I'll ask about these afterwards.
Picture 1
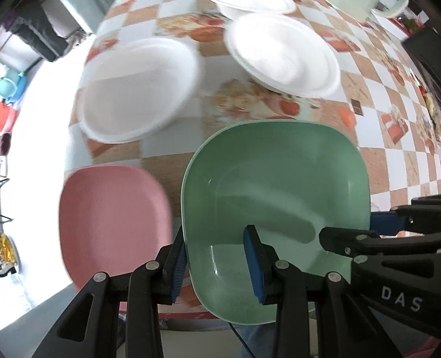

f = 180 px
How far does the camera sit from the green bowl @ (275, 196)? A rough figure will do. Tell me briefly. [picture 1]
Looks like 6 inches.
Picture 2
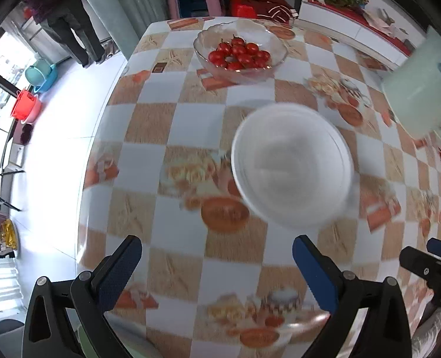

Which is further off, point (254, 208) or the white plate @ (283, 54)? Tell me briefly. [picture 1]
The white plate @ (283, 54), by depth.
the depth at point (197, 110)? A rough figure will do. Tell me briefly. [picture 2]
About 9 inches from the camera.
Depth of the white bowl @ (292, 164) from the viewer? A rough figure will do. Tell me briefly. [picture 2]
8 inches, roughly.
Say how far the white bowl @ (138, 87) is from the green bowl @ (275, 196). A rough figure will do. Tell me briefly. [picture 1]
Straight line: 8 inches.
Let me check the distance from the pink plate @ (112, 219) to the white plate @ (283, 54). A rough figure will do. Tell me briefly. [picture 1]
12 inches
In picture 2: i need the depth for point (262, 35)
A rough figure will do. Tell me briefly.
The camera is 9 inches from point (262, 35).
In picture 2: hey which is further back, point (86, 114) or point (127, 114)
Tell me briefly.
Point (86, 114) sits farther back.
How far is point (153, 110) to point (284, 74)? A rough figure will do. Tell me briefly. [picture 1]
roughly 7 inches
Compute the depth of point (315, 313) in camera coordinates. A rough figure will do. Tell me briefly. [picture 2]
Its depth is about 6 inches.
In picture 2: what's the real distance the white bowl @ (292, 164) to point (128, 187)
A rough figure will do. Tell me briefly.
approx 8 inches
